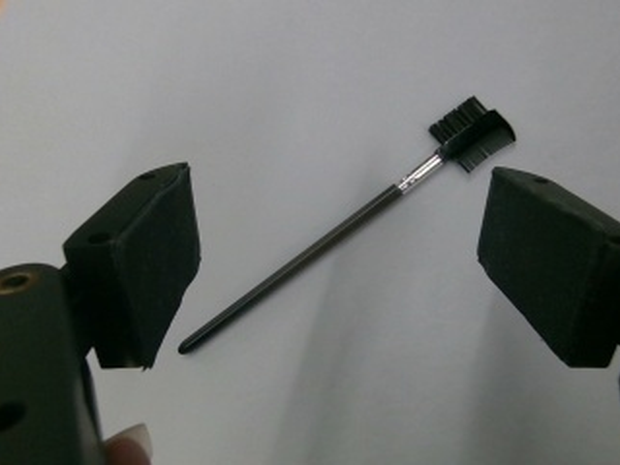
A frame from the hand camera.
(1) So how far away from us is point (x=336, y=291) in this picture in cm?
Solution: 17.1
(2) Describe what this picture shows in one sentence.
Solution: A thin black brush with a silver collar and a double-sided comb-and-bristle head lies diagonally on a plain pale surface between two dark gripper jaws, with a fingertip visible at the bottom left.
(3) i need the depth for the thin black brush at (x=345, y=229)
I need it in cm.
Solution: 17.3
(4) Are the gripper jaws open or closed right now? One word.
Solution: Open
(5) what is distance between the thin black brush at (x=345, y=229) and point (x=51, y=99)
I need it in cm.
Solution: 17.9
